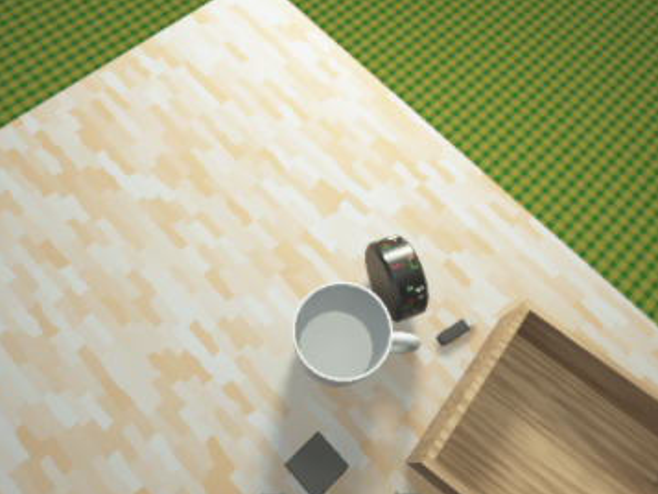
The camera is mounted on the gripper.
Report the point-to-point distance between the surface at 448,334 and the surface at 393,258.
around 11.5 centimetres
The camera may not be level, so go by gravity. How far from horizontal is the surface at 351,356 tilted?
around 0 degrees
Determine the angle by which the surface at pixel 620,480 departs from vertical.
around 90 degrees
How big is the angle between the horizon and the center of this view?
around 68 degrees
